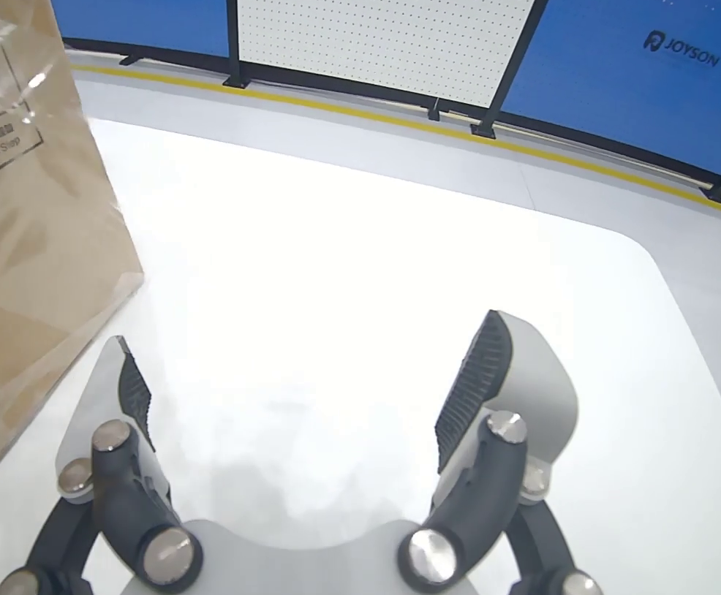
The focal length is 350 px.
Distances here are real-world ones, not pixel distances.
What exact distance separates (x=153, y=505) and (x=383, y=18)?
2307 millimetres

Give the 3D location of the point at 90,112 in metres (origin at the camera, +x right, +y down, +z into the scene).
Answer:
(-1.305, -0.894, 1.536)

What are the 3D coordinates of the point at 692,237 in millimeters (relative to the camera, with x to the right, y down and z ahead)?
(1526, -269, 1717)

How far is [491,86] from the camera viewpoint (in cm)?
199.2

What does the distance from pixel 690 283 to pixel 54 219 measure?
1.98 meters

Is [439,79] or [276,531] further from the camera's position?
[439,79]

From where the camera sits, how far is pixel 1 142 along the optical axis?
0.11 metres

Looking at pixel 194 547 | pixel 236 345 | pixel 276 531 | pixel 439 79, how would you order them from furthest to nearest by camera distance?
pixel 439 79, pixel 236 345, pixel 276 531, pixel 194 547

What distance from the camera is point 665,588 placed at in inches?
6.53

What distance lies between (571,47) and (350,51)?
1.13 metres

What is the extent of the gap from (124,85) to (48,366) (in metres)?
2.31

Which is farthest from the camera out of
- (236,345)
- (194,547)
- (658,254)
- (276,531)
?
(658,254)

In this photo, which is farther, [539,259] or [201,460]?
[539,259]

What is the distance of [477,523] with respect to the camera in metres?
0.06

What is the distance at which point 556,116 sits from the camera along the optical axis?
6.780ft

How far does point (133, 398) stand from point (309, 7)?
2.34 meters

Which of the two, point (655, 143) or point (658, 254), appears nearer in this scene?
point (658, 254)

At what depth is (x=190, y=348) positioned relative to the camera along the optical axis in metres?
0.20

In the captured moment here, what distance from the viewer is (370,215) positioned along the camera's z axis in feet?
0.99

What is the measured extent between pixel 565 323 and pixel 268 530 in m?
0.23

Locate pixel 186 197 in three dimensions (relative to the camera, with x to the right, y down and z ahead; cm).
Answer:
(-14.4, -7.9, 27.6)

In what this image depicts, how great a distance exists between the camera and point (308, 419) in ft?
0.60

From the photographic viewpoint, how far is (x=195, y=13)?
1.84m
